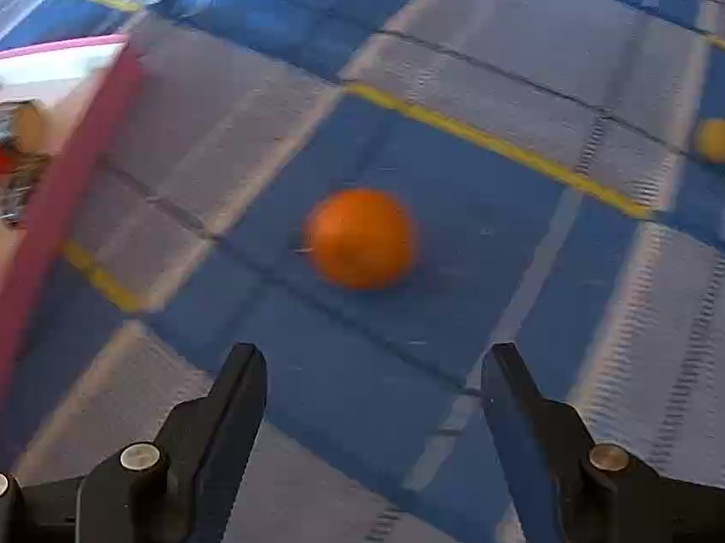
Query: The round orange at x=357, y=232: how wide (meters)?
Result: roughly 0.041 m
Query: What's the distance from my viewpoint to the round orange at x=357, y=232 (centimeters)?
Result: roughly 19.3 cm
